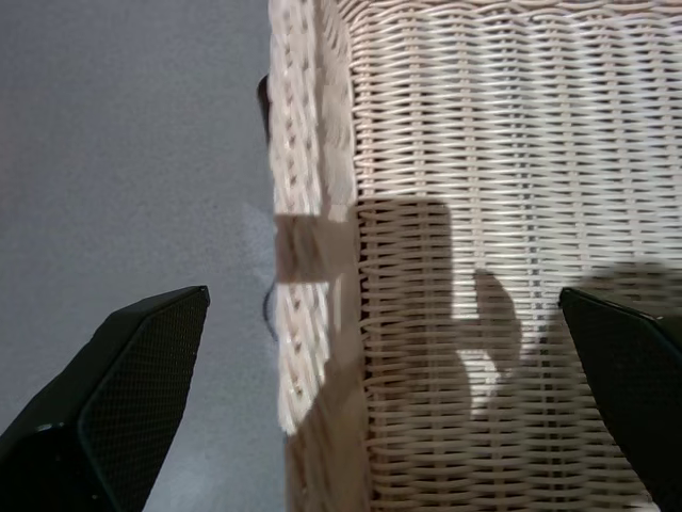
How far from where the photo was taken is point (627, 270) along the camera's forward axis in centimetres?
19.3

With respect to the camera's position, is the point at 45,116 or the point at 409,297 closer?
the point at 409,297

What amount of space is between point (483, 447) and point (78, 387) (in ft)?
0.556

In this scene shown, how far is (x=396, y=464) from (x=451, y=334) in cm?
6.2

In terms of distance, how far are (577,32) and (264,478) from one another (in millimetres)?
563

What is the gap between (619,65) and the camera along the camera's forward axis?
20.2 centimetres

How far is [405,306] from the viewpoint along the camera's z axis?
0.190 metres

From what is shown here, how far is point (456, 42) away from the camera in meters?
0.201

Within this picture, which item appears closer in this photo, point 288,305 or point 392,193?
point 288,305

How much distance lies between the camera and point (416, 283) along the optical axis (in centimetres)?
19.1

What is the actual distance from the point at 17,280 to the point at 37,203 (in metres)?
0.118

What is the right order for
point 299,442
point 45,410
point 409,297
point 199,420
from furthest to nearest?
point 199,420
point 409,297
point 299,442
point 45,410

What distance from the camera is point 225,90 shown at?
1.960ft

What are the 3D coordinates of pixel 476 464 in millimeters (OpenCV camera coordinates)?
(61, 90, 182)

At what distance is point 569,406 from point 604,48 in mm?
172

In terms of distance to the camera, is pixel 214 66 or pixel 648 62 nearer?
pixel 648 62

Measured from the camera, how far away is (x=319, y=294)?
0.139 m

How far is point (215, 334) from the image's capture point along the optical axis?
567 millimetres

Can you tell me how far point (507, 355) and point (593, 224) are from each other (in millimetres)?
74

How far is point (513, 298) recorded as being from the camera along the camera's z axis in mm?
191

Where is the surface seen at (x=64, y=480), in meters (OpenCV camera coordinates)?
(-0.041, 0.033, 0.061)

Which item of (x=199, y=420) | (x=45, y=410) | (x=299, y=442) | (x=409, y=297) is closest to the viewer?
(x=45, y=410)

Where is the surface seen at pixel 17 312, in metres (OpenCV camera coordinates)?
(-0.472, 0.077, 0.609)
